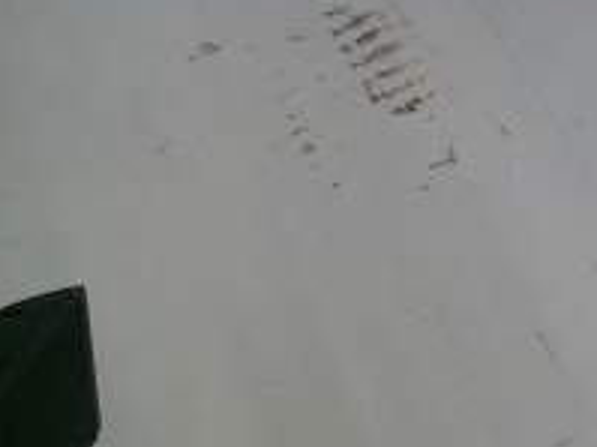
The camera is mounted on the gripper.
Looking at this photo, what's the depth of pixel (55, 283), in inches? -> The camera is 11.2 inches from pixel (55, 283).
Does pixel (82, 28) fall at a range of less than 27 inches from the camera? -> Yep.
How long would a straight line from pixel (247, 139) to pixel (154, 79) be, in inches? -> About 2.2 inches.
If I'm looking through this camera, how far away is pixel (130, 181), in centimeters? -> Roughly 30.4 centimeters.
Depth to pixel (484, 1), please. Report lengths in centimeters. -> Its depth is about 34.9 centimeters.
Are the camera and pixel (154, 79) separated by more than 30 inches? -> Nope.
